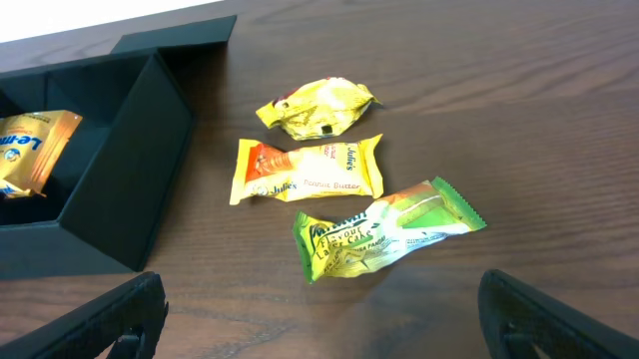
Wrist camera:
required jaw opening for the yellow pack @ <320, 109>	5.1 cm.
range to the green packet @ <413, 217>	20.9 cm.
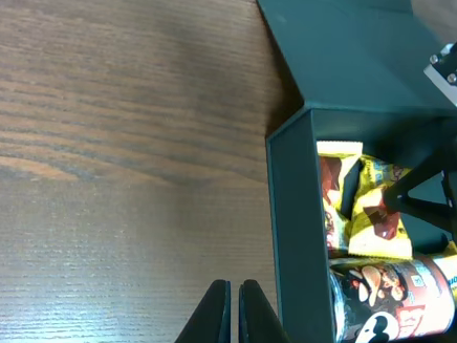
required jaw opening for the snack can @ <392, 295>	5.5 cm.
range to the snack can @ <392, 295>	24.0 cm.
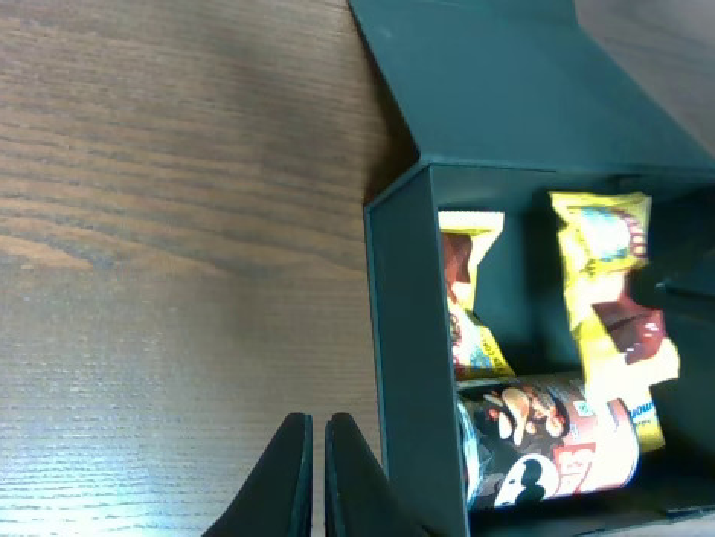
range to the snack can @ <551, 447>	23.8 cm.
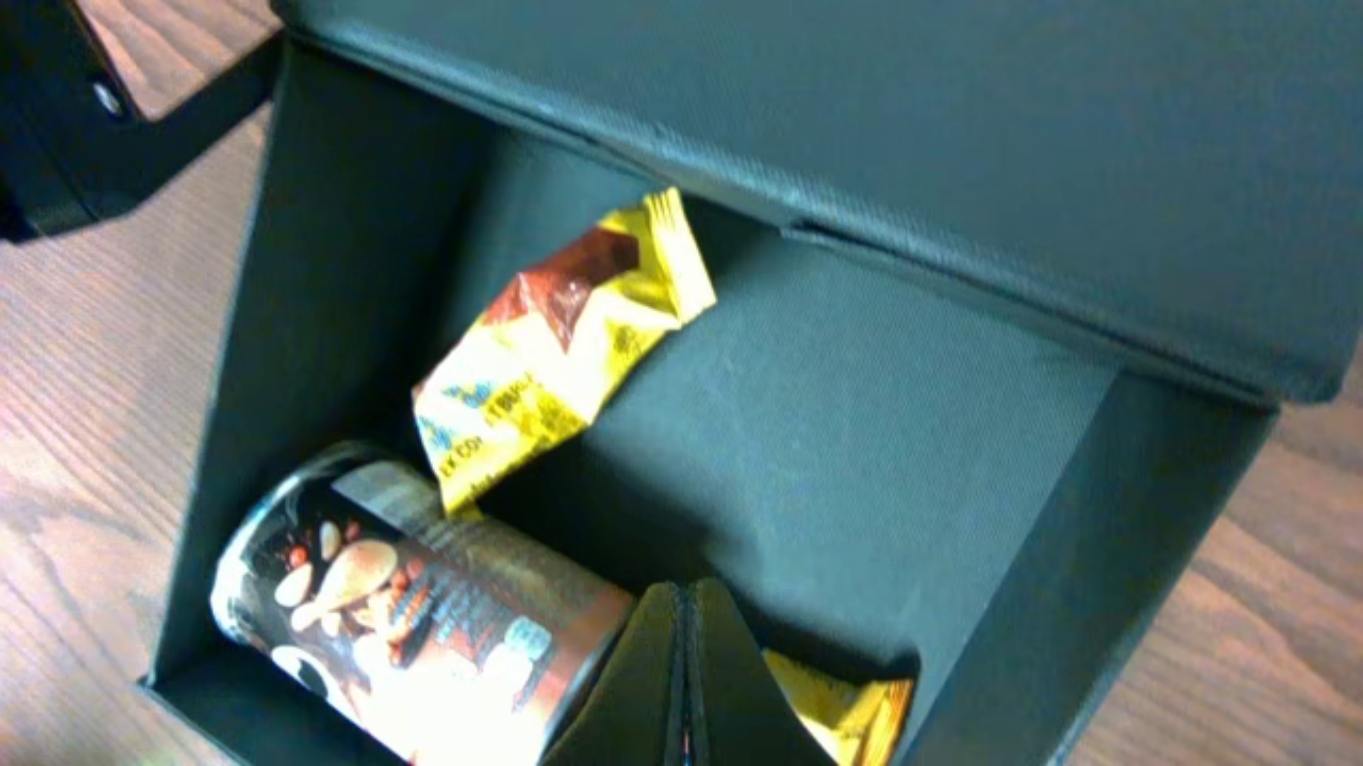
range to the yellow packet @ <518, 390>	19.3 cm.
